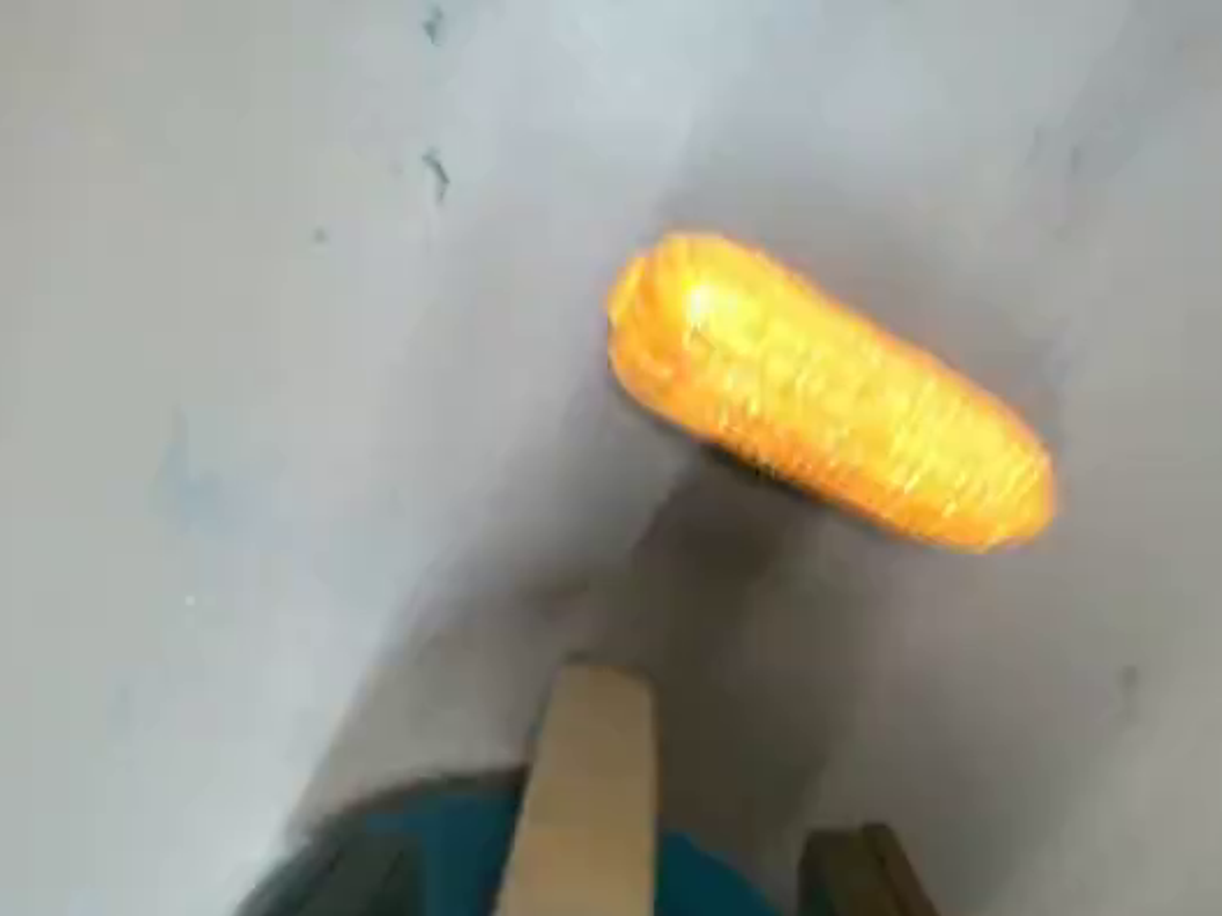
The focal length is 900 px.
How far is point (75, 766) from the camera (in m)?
0.31
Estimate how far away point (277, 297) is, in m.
0.25
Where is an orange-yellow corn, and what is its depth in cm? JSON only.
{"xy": [726, 344], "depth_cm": 21.0}
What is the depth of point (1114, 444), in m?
0.26
